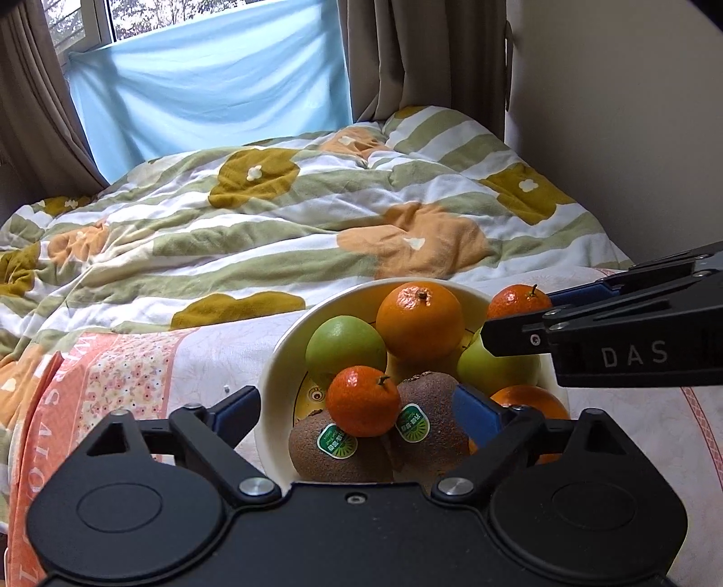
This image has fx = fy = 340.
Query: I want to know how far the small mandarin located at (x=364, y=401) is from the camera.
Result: It's 16.4 cm away.
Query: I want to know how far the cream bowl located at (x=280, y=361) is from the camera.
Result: It's 22.2 cm away.
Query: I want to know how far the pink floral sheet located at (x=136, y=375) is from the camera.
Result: It's 25.6 cm away.
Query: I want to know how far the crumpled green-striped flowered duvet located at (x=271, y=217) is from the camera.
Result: It's 72.8 cm away.
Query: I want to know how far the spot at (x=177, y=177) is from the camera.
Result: It's 87.7 cm away.
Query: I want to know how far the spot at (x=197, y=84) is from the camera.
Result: It's 100.6 cm away.
